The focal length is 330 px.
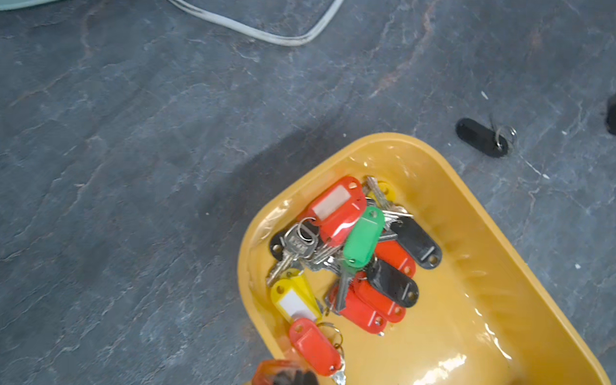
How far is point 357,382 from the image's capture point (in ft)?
0.836

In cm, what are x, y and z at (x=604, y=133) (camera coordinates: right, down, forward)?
(28.7, -5.3, 33.5)

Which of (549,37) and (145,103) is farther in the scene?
(549,37)

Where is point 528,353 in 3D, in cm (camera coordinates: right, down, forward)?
(16.7, 11.5, 25.6)

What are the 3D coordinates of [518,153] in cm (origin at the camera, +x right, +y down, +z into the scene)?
(19.6, -3.3, 31.9)

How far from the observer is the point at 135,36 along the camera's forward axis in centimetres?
30.0

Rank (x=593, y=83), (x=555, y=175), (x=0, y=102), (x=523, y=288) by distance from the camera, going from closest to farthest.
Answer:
(x=523, y=288), (x=0, y=102), (x=555, y=175), (x=593, y=83)

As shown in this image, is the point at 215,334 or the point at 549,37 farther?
the point at 549,37

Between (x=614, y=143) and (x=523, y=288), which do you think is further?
(x=614, y=143)

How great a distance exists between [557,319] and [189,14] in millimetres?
372

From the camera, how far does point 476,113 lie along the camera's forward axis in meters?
0.324

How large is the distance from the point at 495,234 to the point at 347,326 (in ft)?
0.410

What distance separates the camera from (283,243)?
0.868ft

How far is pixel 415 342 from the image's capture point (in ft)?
0.874

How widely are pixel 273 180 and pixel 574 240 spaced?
0.899 feet

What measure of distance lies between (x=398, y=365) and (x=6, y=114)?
1.247 ft

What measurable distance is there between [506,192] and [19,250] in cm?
41.4

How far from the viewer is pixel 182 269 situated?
26.0 centimetres

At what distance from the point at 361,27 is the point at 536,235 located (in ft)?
0.793

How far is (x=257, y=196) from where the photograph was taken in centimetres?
28.1

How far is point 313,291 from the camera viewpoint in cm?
26.5

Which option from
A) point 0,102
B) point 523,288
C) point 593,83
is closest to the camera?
point 523,288

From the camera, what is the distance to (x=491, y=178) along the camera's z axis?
31.0cm
